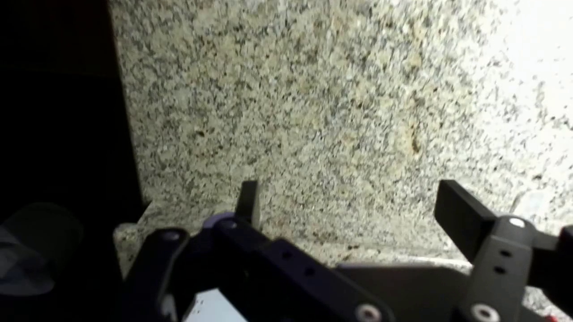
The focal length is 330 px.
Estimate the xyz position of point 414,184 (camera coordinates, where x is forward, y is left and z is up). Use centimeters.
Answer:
(61.3, -23.6, -4.2)

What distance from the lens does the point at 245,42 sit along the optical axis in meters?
0.501

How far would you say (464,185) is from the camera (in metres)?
0.611

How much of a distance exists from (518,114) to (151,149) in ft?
2.070

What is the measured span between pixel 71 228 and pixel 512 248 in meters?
2.036

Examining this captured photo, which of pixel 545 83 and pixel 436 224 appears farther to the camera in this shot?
pixel 436 224

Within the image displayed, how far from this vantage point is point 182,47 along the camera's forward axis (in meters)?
0.509

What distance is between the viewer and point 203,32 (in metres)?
0.498

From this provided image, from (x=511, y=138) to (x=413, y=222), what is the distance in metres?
0.228

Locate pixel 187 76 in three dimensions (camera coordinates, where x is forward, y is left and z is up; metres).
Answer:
(0.531, 0.164, 0.138)

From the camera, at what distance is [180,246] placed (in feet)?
0.336

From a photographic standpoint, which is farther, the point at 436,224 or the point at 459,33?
the point at 436,224

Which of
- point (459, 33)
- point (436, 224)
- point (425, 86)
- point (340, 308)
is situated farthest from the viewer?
point (436, 224)

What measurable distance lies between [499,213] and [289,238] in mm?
414

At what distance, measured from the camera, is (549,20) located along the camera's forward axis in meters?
0.470

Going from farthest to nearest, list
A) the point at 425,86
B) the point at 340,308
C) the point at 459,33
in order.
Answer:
the point at 425,86 > the point at 459,33 > the point at 340,308

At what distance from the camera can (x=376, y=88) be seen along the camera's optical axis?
0.528 meters

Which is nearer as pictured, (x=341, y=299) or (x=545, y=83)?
(x=341, y=299)

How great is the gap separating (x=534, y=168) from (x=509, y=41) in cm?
24.3

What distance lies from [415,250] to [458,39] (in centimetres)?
35.2

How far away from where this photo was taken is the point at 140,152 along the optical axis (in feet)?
1.980

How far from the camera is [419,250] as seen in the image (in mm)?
580

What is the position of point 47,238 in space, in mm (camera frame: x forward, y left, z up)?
(1572, 1154, -366)
